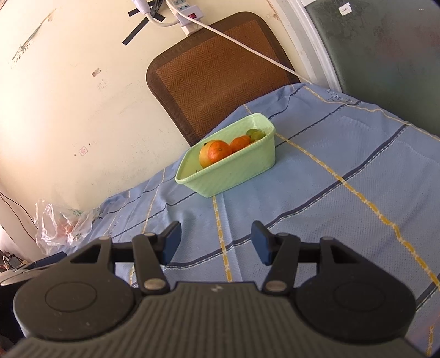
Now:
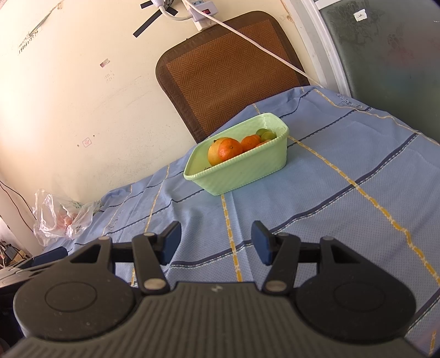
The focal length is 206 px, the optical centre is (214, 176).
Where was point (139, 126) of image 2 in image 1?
[133, 132]
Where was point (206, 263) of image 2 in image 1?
[198, 264]
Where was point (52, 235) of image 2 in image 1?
[53, 244]
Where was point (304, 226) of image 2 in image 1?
[291, 224]
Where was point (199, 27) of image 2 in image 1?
[187, 32]
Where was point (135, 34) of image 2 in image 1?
[125, 42]
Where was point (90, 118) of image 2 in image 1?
[85, 127]
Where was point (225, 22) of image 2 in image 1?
[211, 25]
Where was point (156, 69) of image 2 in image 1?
[146, 76]
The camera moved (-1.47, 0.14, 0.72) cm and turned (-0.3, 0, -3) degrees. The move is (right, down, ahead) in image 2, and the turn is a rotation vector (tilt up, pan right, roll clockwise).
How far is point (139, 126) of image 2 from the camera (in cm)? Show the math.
Same point in image 1: (133, 132)
Lens distortion: too large to triangulate
Depth ≈ 57.3 cm
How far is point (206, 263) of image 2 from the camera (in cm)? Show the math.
Same point in image 1: (198, 264)
Lens distortion: too large to triangulate
Depth ≈ 21.4 cm
